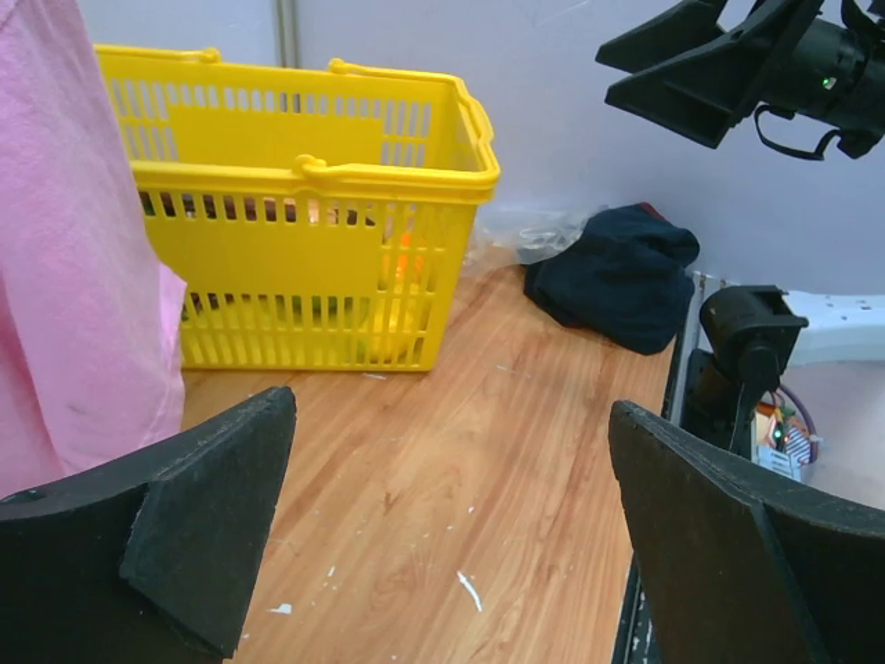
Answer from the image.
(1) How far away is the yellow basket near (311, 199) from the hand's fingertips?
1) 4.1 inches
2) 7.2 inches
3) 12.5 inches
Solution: 3
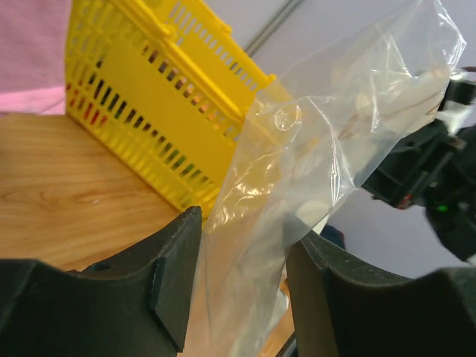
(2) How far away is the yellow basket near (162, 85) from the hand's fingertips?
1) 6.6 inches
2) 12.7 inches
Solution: 2
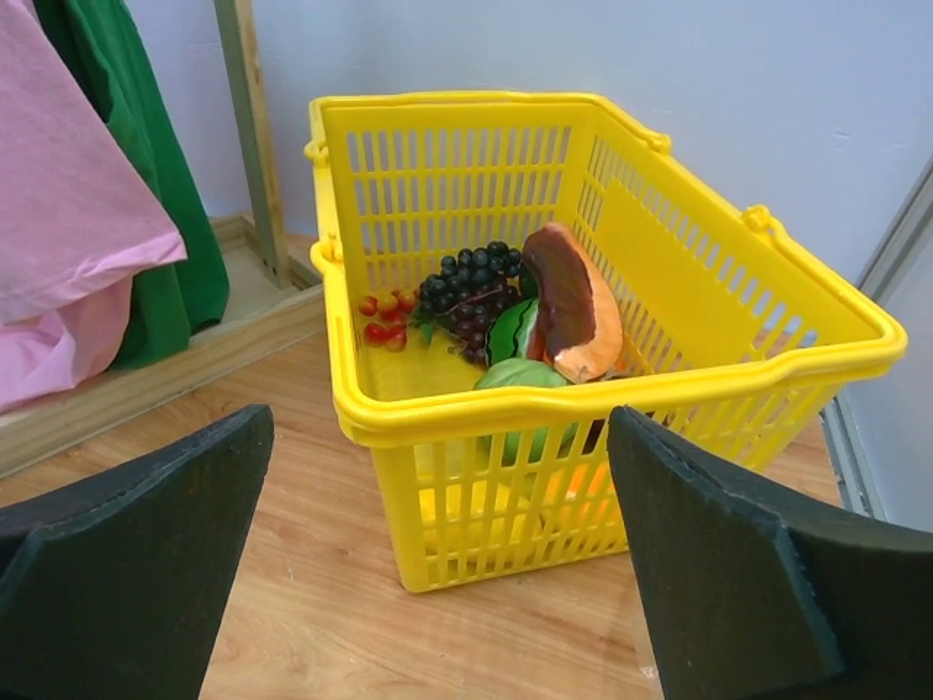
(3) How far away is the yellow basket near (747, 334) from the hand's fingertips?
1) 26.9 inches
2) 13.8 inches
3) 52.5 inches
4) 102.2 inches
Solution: 2
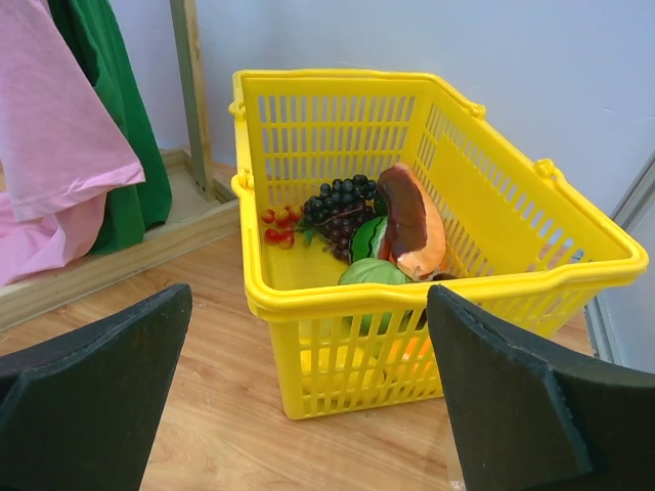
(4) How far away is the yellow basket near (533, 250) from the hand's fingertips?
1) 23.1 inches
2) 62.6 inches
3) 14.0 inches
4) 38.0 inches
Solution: 3
